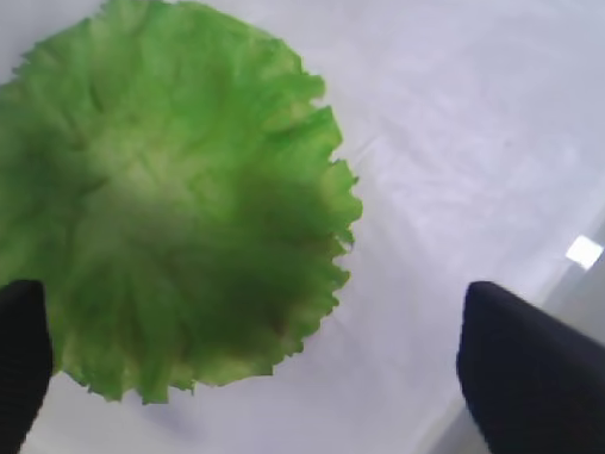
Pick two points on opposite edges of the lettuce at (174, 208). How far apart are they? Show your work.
True span ≈ 12.6 cm
Edge pixels: (35, 45), (297, 352)
Span in the image = √((297 - 35)² + (352 - 45)²) = 404 px
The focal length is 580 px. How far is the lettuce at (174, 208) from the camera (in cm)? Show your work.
Depth = focal length × true span / span in the image = 580 × 12.6 / 404 = 18.1 cm
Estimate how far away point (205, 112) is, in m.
0.17
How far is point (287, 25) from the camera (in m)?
0.18
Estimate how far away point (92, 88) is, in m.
0.17
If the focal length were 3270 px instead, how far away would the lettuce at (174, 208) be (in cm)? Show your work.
Depth = focal length × true span / span in the image = 3270 × 12.6 / 404 = 102.0 cm
